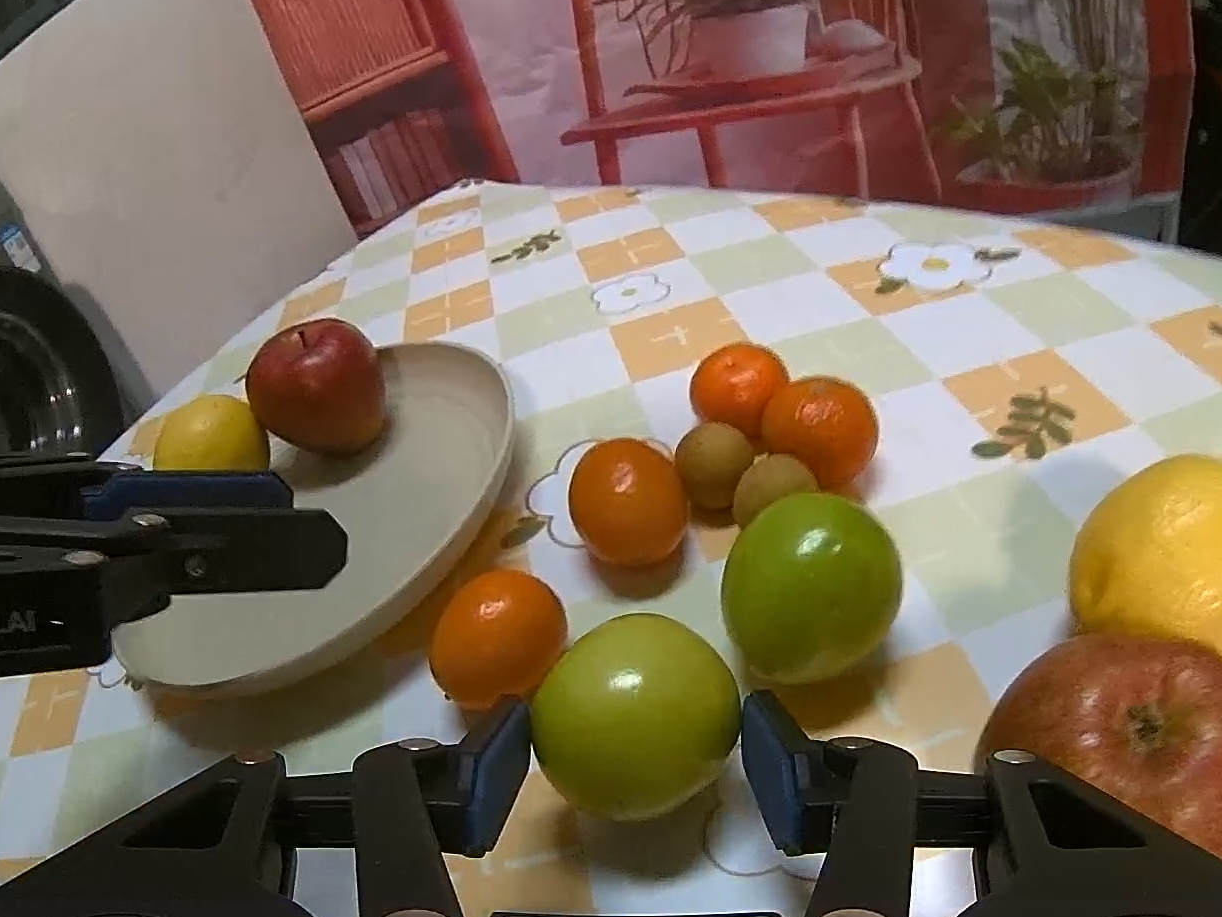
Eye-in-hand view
How far into the scene is the lemon at pixel (1183, 551), counting from the camera?
1. 135 millimeters
2. 65 millimeters

1.

is the green apple at pixel (639, 713) thinner than 20 millimeters across
1. Yes
2. No

2.

Which is closer to where the photo was taken from, the beige plate or the green apple at pixel (639, 713)?
1. the beige plate
2. the green apple

2.

